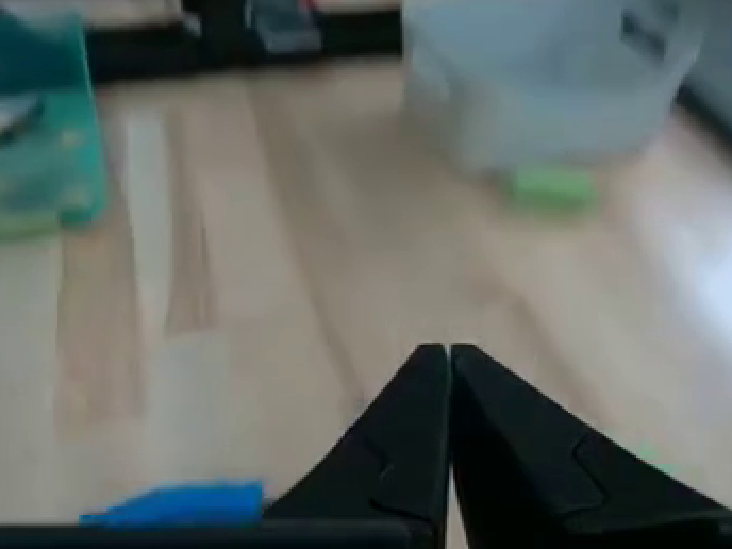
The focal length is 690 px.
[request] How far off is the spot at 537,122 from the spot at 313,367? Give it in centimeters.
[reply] Roughly 22.9 cm.
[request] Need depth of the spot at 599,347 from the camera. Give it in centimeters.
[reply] Roughly 39.0 cm.
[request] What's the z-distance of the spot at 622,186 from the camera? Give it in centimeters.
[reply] Roughly 50.1 cm.
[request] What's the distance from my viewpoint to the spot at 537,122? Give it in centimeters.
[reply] Roughly 46.4 cm.
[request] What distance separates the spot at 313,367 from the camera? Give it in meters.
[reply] Roughly 0.373 m.
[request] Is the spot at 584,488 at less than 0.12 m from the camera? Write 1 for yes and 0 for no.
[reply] 1
